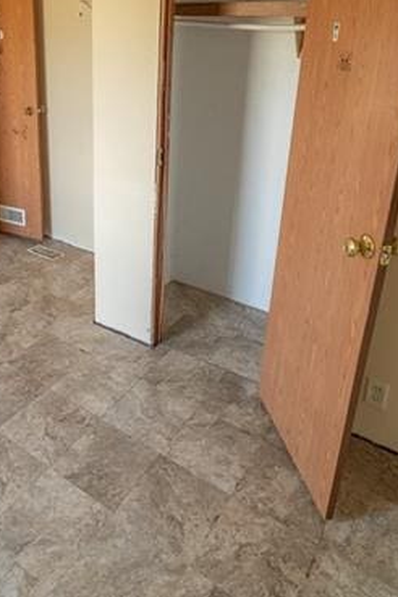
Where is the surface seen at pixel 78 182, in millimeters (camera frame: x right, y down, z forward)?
(-918, -901, 3191)

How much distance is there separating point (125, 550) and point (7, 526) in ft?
1.34

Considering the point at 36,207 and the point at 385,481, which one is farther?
the point at 36,207

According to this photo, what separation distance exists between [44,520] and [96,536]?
190 millimetres

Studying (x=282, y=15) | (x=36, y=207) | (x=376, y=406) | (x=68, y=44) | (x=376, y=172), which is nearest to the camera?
(x=376, y=172)

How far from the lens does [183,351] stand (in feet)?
8.35

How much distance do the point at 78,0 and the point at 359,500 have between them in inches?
119

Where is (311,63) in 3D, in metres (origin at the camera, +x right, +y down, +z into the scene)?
(0.41, -0.88, 1.58)

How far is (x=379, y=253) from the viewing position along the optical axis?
1.34 metres

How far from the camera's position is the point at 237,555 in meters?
1.71

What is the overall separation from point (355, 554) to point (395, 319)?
0.78 m

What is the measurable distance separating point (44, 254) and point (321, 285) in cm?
230

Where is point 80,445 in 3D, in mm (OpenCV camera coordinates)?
(-506, 562, 1972)

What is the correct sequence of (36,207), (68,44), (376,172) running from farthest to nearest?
(36,207) > (68,44) > (376,172)

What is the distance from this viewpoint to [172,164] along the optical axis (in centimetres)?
273

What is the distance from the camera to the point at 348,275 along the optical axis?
150 centimetres

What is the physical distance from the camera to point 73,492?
5.91 feet

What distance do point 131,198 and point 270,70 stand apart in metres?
1.02

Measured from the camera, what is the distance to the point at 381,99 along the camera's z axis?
4.07ft

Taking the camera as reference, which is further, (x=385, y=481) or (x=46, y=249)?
(x=46, y=249)

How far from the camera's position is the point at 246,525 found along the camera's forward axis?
1.80 m

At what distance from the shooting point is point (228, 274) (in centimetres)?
294

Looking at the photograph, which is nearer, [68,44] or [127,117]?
[127,117]
